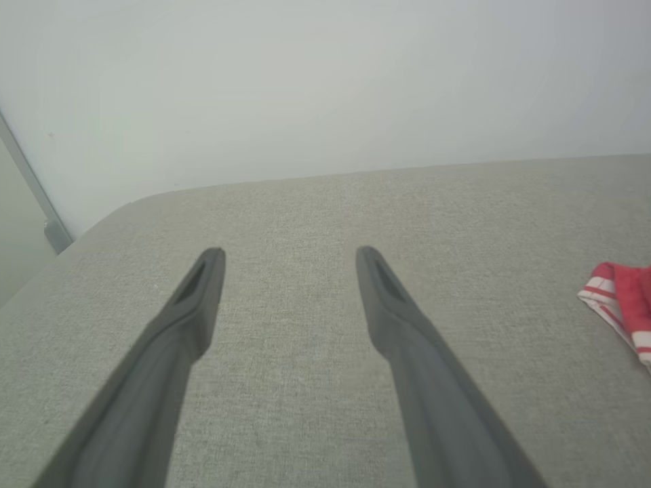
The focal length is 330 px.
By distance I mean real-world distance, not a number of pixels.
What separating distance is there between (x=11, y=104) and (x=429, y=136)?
0.882 meters

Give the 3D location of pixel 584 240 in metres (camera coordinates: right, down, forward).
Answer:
(0.223, -0.003, 0.292)

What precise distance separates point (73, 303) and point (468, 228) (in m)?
0.387

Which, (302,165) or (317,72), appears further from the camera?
(302,165)

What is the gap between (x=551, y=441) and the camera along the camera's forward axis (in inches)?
6.99

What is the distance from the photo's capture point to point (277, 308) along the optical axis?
0.865 feet

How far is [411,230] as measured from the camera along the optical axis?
1.082ft

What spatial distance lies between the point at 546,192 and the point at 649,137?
48.8 centimetres

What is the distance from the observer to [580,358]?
0.209 meters

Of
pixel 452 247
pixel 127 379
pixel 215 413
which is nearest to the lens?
pixel 127 379

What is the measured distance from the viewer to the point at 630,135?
2.082ft

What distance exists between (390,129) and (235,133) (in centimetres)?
31.0

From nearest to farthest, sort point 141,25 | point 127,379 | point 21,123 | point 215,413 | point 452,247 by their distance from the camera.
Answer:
point 127,379 → point 215,413 → point 452,247 → point 141,25 → point 21,123

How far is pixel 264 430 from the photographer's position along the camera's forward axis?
0.632 feet

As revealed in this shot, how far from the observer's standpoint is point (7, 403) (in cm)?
21.9

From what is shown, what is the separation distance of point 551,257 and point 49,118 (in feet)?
2.978

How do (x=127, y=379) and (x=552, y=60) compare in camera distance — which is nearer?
(x=127, y=379)

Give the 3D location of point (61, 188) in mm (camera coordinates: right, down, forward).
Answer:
(-648, -135, 753)

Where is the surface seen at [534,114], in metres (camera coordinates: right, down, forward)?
(0.388, -0.242, 0.621)

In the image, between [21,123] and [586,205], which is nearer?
[586,205]

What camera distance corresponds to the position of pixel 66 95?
24.41 inches

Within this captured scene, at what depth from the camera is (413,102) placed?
2.020ft

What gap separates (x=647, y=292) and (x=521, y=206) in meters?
0.163
